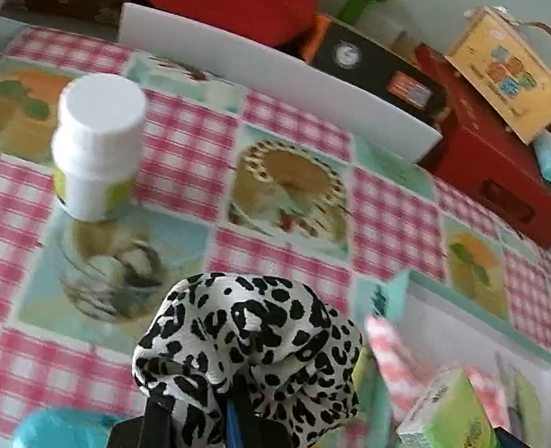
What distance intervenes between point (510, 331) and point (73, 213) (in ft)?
1.410

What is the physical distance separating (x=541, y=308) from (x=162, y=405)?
567mm

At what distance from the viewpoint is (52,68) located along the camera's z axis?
0.336 metres

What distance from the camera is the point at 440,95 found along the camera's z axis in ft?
1.598

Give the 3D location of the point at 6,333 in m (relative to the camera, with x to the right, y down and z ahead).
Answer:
(-0.167, 0.066, 0.212)

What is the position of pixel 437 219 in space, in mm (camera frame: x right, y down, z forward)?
(187, -9, 452)

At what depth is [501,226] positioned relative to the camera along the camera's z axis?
1.719ft

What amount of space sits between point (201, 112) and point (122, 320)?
21.3 centimetres

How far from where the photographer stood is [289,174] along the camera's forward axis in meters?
0.384

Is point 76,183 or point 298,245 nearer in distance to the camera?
point 76,183

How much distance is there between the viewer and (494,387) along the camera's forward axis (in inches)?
11.14

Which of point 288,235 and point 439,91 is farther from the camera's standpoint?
point 439,91

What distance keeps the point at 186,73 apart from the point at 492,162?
454mm

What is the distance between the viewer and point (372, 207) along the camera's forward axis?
0.411m

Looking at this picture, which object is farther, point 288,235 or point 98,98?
point 288,235

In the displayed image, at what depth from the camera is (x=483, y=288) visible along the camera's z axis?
0.436 m

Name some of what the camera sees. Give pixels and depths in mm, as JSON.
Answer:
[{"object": "white bottle", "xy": [98, 146], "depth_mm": 210}, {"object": "leopard-print scrunchie", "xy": [249, 352], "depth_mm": 110}]

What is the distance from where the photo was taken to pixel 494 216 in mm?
531
